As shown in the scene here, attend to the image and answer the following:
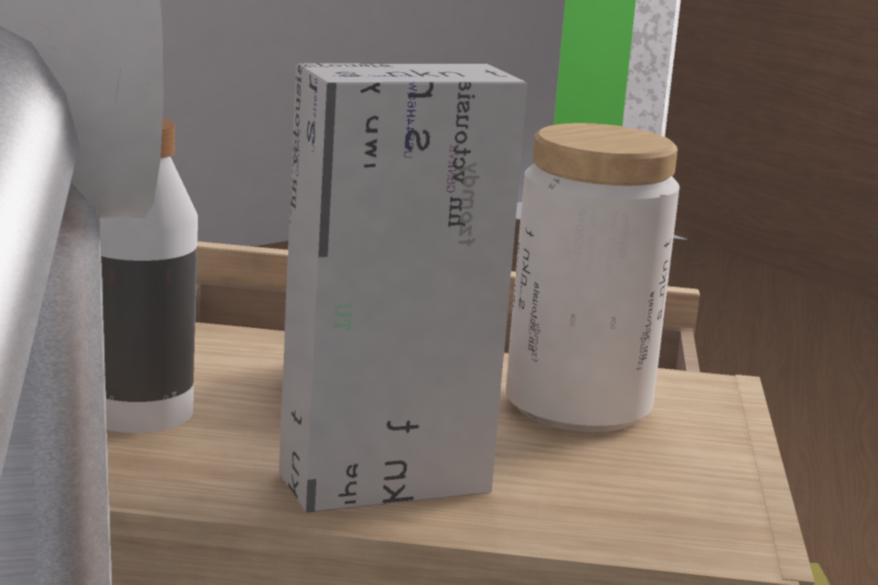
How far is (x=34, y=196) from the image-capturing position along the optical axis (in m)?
0.432

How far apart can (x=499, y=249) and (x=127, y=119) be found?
0.208 m

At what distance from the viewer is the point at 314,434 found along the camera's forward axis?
64.7 centimetres

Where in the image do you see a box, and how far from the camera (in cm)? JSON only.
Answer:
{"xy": [398, 280], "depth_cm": 63.9}

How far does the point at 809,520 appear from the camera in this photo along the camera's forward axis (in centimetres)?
326.9

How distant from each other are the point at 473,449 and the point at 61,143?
0.888 feet

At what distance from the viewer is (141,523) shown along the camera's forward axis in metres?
0.647

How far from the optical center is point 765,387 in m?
4.000

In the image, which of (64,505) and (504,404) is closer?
(64,505)

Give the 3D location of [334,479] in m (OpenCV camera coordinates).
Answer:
(-0.043, 0.077, 0.657)

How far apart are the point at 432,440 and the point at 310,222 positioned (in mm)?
109

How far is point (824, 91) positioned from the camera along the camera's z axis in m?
4.800

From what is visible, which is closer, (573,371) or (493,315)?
(493,315)

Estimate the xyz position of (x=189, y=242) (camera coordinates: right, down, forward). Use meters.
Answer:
(-0.112, -0.022, 0.713)

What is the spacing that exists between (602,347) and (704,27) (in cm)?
451.3

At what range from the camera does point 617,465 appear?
72.6cm

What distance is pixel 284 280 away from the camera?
41.79 inches

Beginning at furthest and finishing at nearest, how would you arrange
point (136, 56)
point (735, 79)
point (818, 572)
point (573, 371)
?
point (735, 79), point (818, 572), point (573, 371), point (136, 56)
